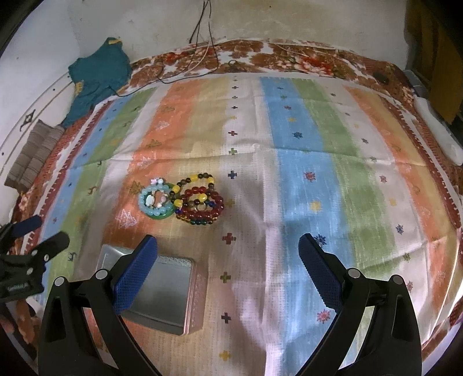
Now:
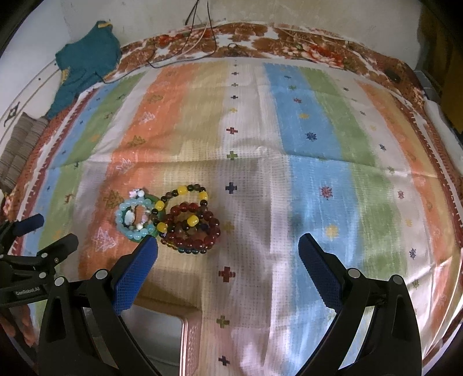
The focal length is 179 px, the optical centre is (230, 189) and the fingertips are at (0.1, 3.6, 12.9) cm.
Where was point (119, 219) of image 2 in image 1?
[141, 201]
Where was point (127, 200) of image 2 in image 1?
[149, 186]
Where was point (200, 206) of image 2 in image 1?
[208, 188]
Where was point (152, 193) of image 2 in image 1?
[168, 182]
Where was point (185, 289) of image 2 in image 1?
[195, 252]
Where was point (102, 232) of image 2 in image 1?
[125, 213]
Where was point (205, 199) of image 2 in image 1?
[212, 182]
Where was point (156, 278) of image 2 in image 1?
[171, 246]
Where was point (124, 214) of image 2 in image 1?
[145, 197]
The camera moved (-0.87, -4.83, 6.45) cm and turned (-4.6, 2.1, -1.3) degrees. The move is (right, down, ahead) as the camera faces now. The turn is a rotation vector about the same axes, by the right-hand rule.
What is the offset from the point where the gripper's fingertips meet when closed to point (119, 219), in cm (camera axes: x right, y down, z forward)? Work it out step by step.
Match in image 1: (141, 201)
Lens distortion: too large to triangulate
Estimated depth ~ 21.9 cm
Right of the camera ~ -16.1 cm
Down from the camera ~ 4.5 cm
From the fingertips = (right, down, depth) - fingertips = (-16.1, 4.5, 21.9) - (0.1, 3.6, 12.9) = (-16.2, 0.9, 9.0) cm
Would the fingertips close on that exact spot? no
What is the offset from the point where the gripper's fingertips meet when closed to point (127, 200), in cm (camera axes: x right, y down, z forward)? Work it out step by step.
Match in image 1: (149, 186)
Lens distortion: large, but it has little effect on this depth
With the camera's turn undone = (149, 186) rotated by (4.6, -2.1, 1.3) degrees = (141, 169)
Disparity in y = 169 - 200 = -31 px
Pixels from centre = 169 - 189 = -20 px
Depth = (focal length * move down - pixels from centre * move ahead) / disparity = (179 * (-4.83) - (-20) * 6.45) / (-31) = (-864.57 - (-129)) / (-31) = -735.57 / (-31) = 23.7 cm
Right of the camera ~ -15.6 cm
Down from the camera ~ 1.7 cm
From the fingertips = (right, down, depth) - fingertips = (-15.6, 1.7, 23.7) - (0.1, 3.6, 12.9) = (-15.7, -1.9, 10.8) cm
Would the fingertips close on that exact spot? no
